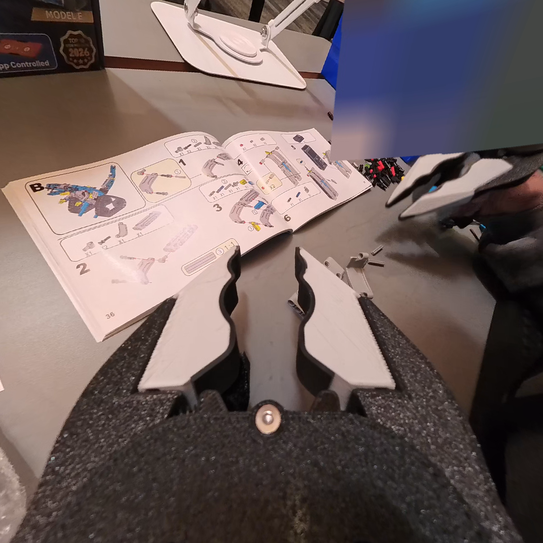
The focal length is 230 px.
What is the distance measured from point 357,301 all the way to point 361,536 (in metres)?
0.066

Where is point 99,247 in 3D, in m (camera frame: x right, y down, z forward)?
(-0.117, -0.016, 0.155)

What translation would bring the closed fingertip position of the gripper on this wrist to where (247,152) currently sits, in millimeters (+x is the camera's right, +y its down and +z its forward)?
(-26, -116, 96)

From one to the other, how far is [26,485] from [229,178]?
219 mm

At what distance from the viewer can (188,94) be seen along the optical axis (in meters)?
0.276

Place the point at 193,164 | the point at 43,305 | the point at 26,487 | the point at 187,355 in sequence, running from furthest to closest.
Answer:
the point at 193,164 → the point at 43,305 → the point at 26,487 → the point at 187,355

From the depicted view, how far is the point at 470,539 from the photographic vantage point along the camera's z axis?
37mm

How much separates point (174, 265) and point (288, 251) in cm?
10.6

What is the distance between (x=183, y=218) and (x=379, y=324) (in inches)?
6.24

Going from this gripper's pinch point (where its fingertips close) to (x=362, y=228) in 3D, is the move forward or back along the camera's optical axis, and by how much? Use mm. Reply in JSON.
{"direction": "forward", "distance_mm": 135}

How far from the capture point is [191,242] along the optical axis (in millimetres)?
175

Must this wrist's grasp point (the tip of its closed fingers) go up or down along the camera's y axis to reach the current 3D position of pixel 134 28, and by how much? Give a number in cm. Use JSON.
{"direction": "up", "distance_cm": 29.9}

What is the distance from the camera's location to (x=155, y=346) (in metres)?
0.072

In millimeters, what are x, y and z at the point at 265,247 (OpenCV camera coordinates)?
(-5, -23, 215)

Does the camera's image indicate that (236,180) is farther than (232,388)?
Yes

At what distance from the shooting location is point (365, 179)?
0.338m

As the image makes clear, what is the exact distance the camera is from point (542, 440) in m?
0.190

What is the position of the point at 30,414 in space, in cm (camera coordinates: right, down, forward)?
(-11.8, 7.0, 11.2)

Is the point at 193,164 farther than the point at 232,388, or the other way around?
the point at 193,164

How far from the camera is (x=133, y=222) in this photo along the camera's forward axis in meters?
0.169

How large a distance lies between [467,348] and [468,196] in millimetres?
167

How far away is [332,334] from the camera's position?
7.7 centimetres

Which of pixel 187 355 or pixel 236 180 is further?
pixel 236 180

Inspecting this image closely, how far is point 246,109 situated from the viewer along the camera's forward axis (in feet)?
1.021

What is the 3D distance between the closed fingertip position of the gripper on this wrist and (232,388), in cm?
9.5

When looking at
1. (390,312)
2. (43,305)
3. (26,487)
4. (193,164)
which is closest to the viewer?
(26,487)

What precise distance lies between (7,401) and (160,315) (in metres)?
0.103
